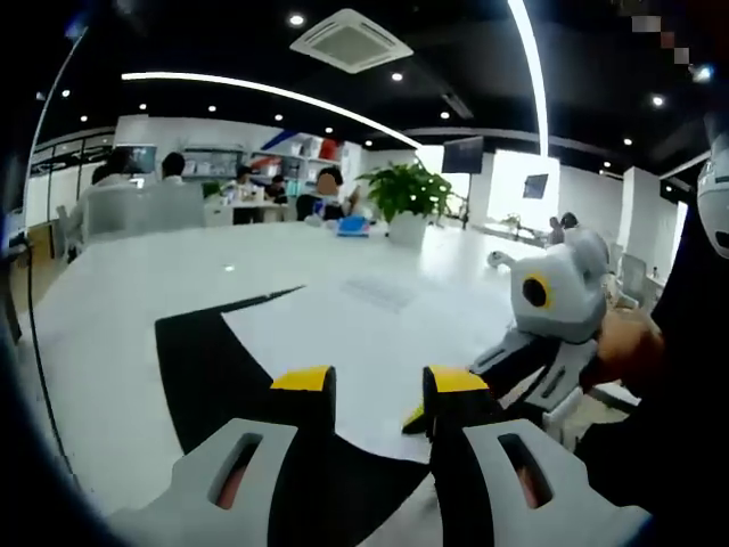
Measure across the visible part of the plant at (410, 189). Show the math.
Actual span ≈ 29.3 cm
Edge pixels: (369, 195), (451, 185)
Span in pixels = √((451 − 369)² + (195 − 185)²) = 83 px
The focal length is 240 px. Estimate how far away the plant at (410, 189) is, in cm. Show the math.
Distance = focal length × actual span ÷ span in pixels = 240 × 29.3 ÷ 83 = 84.7 cm
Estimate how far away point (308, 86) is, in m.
3.274
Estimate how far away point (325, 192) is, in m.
1.886
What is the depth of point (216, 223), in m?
2.233
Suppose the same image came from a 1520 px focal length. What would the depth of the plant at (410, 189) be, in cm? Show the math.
Distance = focal length × actual span ÷ span in pixels = 1520 × 29.3 ÷ 83 = 536.6 cm
